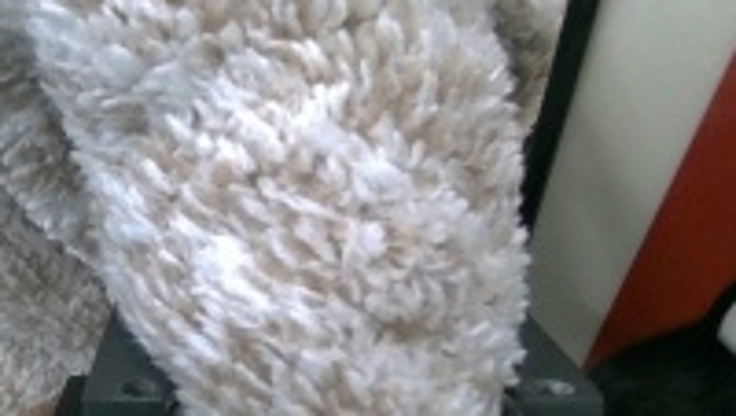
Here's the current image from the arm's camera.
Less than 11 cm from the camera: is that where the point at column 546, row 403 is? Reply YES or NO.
YES

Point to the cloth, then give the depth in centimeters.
column 255, row 219, 7.5 cm

